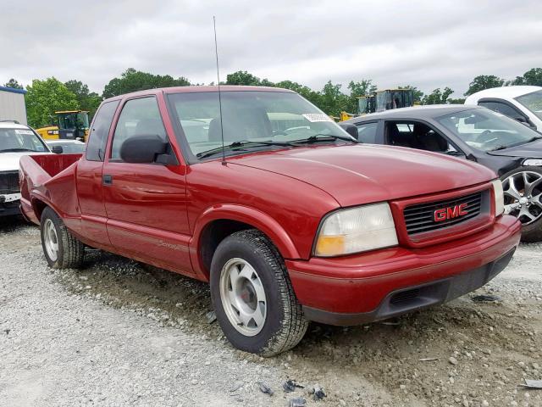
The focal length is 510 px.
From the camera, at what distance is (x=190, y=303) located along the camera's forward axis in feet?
13.9

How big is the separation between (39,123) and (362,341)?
84116 mm

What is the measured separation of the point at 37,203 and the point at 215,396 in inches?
160

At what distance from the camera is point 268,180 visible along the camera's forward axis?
297cm

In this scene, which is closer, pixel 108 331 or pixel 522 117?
pixel 108 331

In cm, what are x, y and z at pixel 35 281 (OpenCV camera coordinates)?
(-243, 80, 529)

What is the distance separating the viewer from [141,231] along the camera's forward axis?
396cm

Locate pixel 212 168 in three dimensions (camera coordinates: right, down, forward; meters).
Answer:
(-0.39, -0.23, 3.36)

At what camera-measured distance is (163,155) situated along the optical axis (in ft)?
12.0

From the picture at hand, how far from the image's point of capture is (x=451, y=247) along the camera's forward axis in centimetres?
287

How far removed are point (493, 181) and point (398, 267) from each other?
1204mm

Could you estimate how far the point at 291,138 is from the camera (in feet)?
12.8

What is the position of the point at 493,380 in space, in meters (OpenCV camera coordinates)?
(1.21, 0.96, 2.78)

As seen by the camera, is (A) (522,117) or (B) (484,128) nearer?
(B) (484,128)

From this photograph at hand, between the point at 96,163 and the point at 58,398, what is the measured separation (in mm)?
2229

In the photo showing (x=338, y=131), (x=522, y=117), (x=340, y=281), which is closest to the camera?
(x=340, y=281)

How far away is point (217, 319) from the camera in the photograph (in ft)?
11.6

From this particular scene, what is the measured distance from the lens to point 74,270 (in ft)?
18.4

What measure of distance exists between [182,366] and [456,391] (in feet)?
5.23

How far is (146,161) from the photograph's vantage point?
144 inches

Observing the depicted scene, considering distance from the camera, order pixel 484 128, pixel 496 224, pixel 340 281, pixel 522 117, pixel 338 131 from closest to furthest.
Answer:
pixel 340 281
pixel 496 224
pixel 338 131
pixel 484 128
pixel 522 117

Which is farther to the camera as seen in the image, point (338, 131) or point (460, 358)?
point (338, 131)

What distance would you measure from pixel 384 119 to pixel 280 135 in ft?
9.68
